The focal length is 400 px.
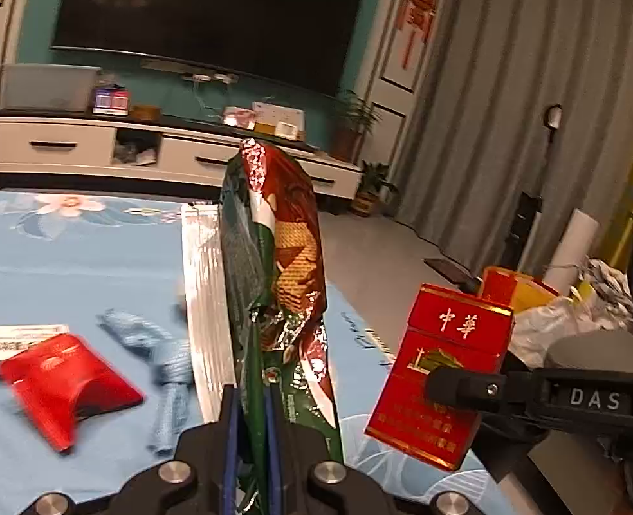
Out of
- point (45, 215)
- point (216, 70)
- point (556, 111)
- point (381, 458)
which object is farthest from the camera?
point (216, 70)

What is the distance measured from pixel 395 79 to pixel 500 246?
1322 millimetres

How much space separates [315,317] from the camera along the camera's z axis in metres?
0.132

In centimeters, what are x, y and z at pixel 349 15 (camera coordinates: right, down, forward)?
(26.8, -151.2, 215.1)

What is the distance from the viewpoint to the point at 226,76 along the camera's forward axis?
2033mm

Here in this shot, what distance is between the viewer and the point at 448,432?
18.0cm

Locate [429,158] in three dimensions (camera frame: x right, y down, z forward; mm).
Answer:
(830, -721, 2734)

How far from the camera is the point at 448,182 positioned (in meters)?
2.593

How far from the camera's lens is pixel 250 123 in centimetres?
221.8

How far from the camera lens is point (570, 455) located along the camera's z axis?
692 mm

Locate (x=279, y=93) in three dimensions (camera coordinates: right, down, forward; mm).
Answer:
(-191, -993, 2241)

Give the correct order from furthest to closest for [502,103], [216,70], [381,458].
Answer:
[502,103], [216,70], [381,458]

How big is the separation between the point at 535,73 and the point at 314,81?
1385 millimetres

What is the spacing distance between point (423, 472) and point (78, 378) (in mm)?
268

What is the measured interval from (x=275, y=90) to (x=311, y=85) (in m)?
0.222

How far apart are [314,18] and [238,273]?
241.1cm

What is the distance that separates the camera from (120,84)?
1778mm

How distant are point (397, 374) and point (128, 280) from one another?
309 mm

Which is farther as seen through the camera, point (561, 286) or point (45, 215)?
point (561, 286)

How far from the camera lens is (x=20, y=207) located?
45.8 centimetres

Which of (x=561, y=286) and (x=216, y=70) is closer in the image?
(x=561, y=286)

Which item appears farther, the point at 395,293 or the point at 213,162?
the point at 213,162

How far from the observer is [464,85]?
243.3cm
